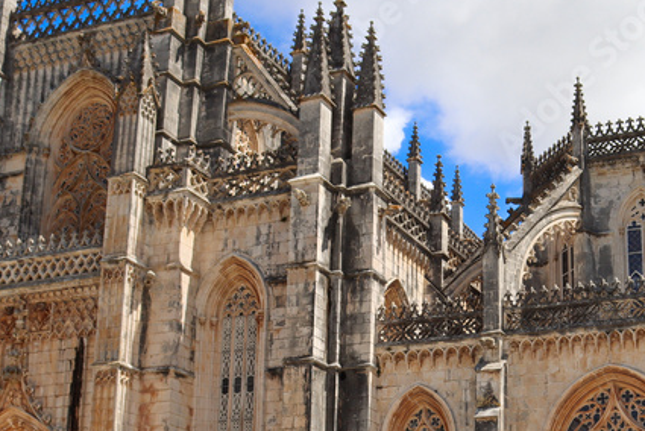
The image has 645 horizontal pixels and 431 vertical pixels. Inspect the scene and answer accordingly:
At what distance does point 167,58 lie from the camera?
107ft

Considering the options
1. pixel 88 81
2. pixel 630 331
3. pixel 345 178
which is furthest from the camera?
pixel 88 81

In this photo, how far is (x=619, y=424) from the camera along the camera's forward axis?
983 inches

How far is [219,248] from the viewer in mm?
30074

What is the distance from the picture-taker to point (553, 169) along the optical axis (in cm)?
3718

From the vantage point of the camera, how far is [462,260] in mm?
36791

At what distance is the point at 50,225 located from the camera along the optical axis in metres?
35.2

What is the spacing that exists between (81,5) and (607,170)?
56.3 feet

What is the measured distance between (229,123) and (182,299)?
250 inches

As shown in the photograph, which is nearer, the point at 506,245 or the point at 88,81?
the point at 506,245

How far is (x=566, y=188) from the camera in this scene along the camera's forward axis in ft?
110

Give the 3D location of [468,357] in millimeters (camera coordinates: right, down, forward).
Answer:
(3552, 3470, 26929)

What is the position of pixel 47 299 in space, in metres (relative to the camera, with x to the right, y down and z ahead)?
(-7.31, 2.32, 31.21)

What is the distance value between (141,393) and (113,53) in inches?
458

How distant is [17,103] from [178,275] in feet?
33.8

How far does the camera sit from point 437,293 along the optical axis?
33148 mm

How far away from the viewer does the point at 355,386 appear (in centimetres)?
2753

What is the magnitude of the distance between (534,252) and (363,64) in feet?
26.6

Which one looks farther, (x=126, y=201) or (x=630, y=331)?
(x=126, y=201)

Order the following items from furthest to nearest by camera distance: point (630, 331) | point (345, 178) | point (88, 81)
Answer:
point (88, 81) → point (345, 178) → point (630, 331)

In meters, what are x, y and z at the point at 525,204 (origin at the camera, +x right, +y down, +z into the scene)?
(6.98, -0.42, 37.92)

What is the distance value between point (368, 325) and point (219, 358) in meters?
4.20

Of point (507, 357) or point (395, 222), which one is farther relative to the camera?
point (395, 222)
